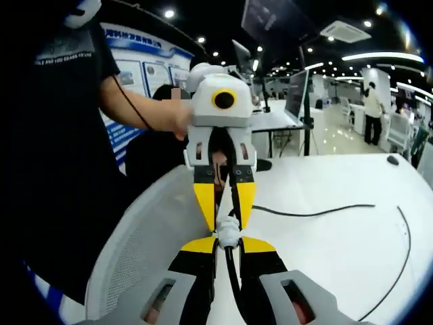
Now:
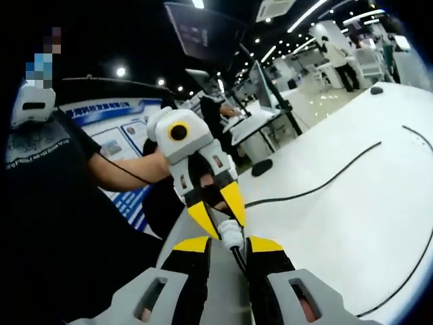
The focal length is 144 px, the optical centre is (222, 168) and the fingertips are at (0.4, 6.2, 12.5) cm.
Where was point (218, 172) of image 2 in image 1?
[241, 164]
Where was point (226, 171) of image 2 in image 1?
[249, 167]
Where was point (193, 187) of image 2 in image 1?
[208, 164]
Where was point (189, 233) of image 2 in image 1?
[169, 197]
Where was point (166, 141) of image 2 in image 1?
[204, 101]
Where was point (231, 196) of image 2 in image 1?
[245, 195]
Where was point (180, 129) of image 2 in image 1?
[228, 98]
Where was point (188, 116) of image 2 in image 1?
[243, 90]
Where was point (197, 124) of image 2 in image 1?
[244, 103]
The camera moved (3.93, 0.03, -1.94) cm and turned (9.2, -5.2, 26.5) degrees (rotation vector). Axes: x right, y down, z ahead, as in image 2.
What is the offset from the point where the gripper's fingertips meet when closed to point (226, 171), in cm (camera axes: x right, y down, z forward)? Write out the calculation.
Same point in image 1: (249, 167)
Lens distortion: small
Without the rotation = (249, 167) rotated by (-9.2, 5.2, -26.5) degrees = (264, 174)
Disparity in x = 264 − 226 = 38 px
Pixels from centre = 264 − 222 = 42 px
Depth = (focal length × move right − pixels from centre × move ahead) ÷ disparity = (144 × 3.93 − 42 × (-1.94)) ÷ 38 = (565.92 − (-81.48)) ÷ 38 = 647.4 ÷ 38 = 17.0 cm
Right of the camera = (x − centre x) × depth ÷ focal length = (226 − 222) × 17.0 ÷ 144 = 0.5 cm
Down from the camera = (y − centre y) × depth ÷ focal length = (171 − 168) × 17.0 ÷ 144 = 0.4 cm
Offset = (right, down, depth) − fingertips = (0.5, 0.4, 17.0) − (0.4, 6.2, 12.5) = (0.1, -5.8, 4.5) cm
Would the fingertips close on that exact spot? no
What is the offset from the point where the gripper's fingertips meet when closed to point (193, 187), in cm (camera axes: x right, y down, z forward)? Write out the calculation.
Same point in image 1: (208, 164)
Lens distortion: small
Without the rotation = (208, 164) rotated by (-9.2, 5.2, -26.5) degrees = (226, 190)
Disparity in x = 226 − 193 = 33 px
Pixels from centre = 226 − 222 = 4 px
Depth = (focal length × move right − pixels from centre × move ahead) ÷ disparity = (144 × 3.93 − 4 × (-1.94)) ÷ 33 = (565.92 − (-7.76)) ÷ 33 = 573.68 ÷ 33 = 17.4 cm
Right of the camera ≈ -3.7 cm
Down from the camera ≈ 2.4 cm
Offset = (right, down, depth) − fingertips = (-3.7, 2.4, 17.4) − (0.4, 6.2, 12.5) = (-4.1, -3.8, 4.9) cm
Would the fingertips close on that exact spot? no
